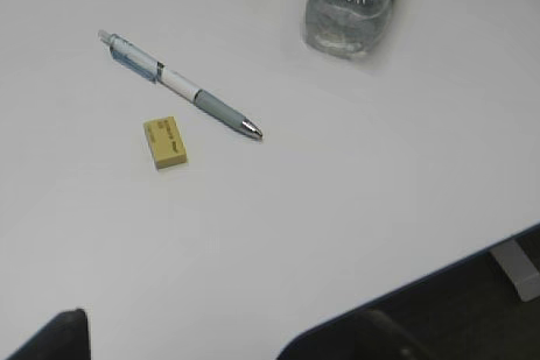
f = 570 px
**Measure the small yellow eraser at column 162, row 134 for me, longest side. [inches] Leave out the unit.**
1.3

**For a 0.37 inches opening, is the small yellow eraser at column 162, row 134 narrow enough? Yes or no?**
No

